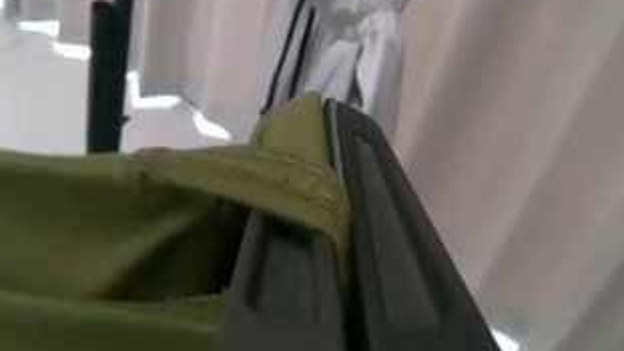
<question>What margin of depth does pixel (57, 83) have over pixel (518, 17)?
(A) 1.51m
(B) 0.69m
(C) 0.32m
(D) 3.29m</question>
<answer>(B)</answer>
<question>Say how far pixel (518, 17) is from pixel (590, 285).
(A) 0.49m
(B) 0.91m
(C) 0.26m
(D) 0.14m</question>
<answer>(A)</answer>
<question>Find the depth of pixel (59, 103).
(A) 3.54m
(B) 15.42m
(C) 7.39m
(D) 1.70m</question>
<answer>(D)</answer>
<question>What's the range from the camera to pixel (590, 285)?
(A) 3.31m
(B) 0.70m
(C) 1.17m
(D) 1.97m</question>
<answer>(C)</answer>
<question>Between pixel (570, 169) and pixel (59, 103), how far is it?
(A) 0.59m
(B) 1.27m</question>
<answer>(B)</answer>
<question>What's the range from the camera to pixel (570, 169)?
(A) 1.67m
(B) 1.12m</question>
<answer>(B)</answer>
